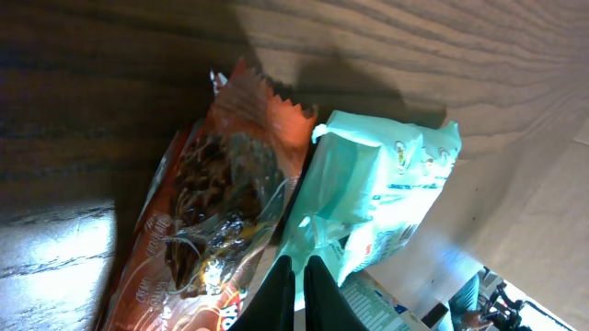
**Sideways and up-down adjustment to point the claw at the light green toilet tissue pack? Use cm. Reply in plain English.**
The in-plane displacement between the gripper axis and the light green toilet tissue pack amounts to 3.1 cm right and 2.7 cm up.

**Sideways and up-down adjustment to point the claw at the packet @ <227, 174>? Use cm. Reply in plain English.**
The in-plane displacement between the gripper axis and the packet @ <227, 174> amounts to 1.6 cm left and 3.9 cm up.

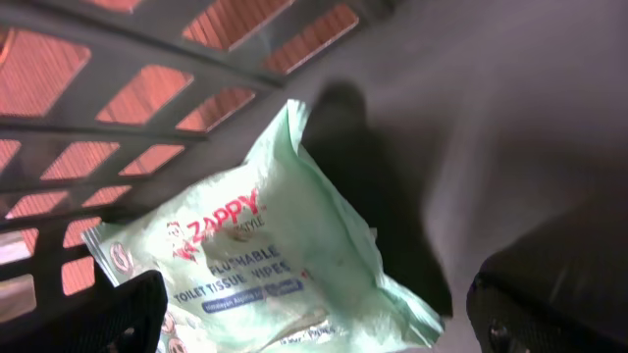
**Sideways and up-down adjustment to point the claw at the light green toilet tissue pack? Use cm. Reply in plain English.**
The in-plane displacement between the gripper axis and the light green toilet tissue pack amounts to 1.8 cm left and 1.0 cm up.

